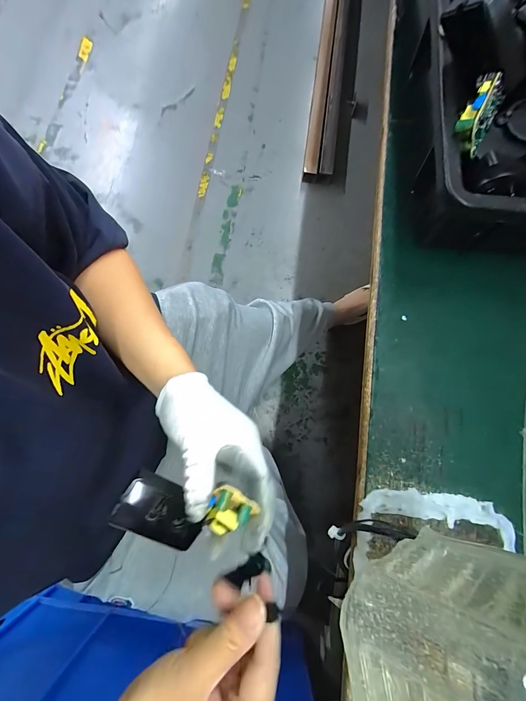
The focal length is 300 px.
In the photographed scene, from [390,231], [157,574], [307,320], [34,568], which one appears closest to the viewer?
[34,568]

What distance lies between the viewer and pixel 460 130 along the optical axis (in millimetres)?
236

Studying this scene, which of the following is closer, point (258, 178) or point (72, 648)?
point (72, 648)

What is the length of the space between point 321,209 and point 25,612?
1304mm

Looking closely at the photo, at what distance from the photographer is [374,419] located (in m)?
0.262

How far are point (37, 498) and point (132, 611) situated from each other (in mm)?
417

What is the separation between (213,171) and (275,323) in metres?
0.812

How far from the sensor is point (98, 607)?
1.658 ft

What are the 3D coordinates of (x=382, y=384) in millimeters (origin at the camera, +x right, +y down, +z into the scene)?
(106, 30, 269)

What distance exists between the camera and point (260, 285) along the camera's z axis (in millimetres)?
1057

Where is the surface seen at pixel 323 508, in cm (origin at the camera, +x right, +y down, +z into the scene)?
(17.5, 46.0, 88.9)

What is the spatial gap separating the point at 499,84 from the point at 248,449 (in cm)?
34.9

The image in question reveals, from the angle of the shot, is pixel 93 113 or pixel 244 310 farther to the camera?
pixel 93 113

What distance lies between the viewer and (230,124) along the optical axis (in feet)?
3.846

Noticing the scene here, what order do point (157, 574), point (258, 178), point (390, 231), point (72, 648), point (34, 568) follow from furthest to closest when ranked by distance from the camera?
point (258, 178), point (72, 648), point (157, 574), point (390, 231), point (34, 568)

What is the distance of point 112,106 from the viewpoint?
120.4 centimetres

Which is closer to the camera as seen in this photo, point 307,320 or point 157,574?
point 157,574

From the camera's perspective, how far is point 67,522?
274 millimetres

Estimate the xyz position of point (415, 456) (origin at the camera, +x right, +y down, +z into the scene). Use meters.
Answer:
(0.128, 0.089, 0.256)

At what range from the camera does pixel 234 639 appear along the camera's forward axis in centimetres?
17.9

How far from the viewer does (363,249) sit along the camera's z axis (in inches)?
42.86

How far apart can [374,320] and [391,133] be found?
229 mm

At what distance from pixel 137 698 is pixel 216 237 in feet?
3.655
